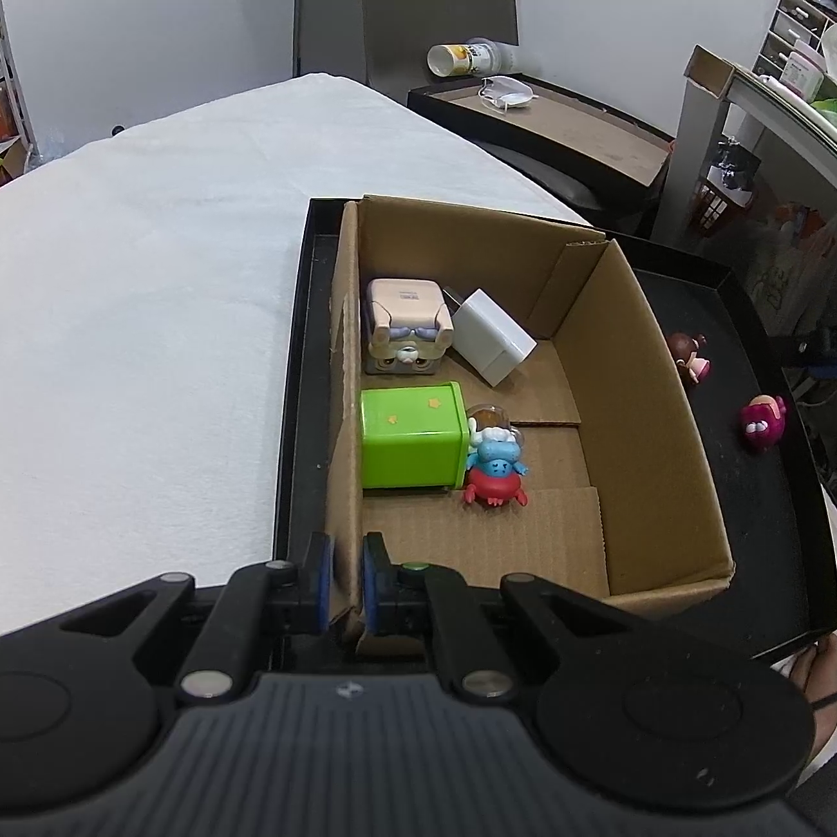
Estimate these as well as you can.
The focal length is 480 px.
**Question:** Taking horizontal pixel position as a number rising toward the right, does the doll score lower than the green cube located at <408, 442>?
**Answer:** No.

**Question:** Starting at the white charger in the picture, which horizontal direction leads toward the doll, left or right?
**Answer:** Right.

